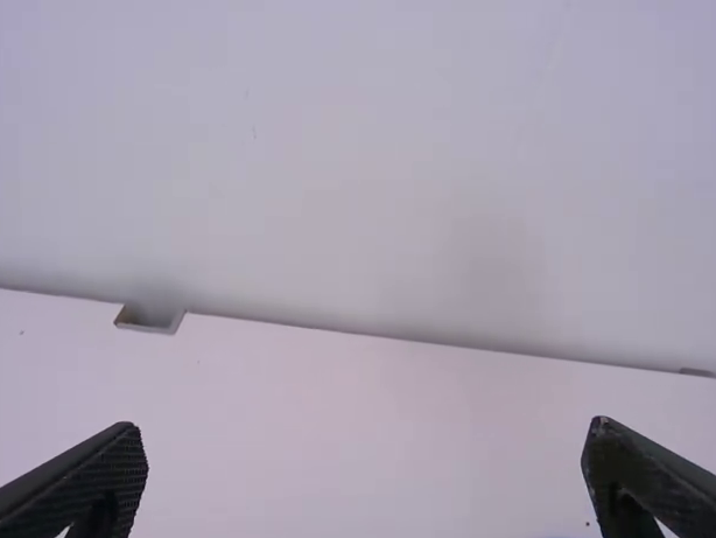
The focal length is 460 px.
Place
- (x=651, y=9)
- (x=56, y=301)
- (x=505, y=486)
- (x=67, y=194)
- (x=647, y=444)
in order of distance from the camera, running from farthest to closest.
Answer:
(x=56, y=301)
(x=67, y=194)
(x=505, y=486)
(x=651, y=9)
(x=647, y=444)

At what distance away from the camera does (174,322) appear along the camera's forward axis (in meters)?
0.468

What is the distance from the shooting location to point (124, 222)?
0.436m

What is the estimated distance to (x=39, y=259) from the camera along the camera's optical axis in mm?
480

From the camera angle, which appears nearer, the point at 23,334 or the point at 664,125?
the point at 664,125

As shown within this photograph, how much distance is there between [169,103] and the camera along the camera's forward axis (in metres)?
0.352

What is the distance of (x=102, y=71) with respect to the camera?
1.120 feet

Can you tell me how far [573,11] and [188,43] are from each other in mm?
255

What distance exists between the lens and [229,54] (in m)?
0.323

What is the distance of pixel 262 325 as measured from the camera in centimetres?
47.5

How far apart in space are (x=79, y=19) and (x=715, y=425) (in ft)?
2.061

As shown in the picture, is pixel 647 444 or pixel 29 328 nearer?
pixel 647 444

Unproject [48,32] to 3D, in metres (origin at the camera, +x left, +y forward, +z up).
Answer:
(0.221, 0.327, 0.169)

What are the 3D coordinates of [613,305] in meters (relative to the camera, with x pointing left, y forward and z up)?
(-0.245, 0.433, -0.035)

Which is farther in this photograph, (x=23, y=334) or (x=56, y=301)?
(x=56, y=301)

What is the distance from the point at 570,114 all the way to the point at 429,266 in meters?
0.172

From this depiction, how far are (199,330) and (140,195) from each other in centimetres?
14.3

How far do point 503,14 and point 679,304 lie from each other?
0.316 m

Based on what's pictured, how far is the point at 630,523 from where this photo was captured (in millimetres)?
80

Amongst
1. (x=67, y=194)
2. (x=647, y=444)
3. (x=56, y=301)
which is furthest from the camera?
(x=56, y=301)

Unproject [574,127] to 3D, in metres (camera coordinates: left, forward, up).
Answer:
(-0.156, 0.328, 0.101)

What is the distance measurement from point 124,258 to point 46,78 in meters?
0.179

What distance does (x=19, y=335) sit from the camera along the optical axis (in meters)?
0.439
